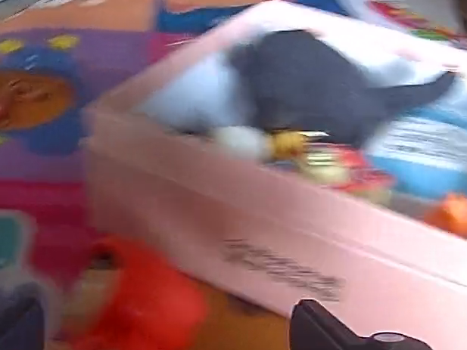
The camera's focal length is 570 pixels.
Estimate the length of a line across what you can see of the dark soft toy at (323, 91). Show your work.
Real span ≈ 10.5 cm
Opposite edges: (230, 65), (406, 115)
Span in the image = √((406 - 230)² + (115 - 65)²) = 183 px
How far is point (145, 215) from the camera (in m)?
0.246
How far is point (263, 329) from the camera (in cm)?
22.6
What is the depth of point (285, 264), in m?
0.215
